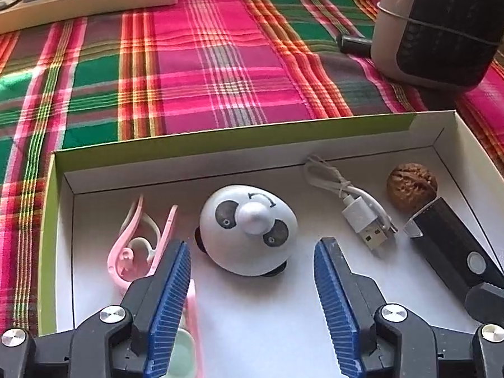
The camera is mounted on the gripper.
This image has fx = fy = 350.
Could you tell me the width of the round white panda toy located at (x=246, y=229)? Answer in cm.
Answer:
4.4 cm
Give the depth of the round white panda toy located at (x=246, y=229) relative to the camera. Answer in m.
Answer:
0.146 m
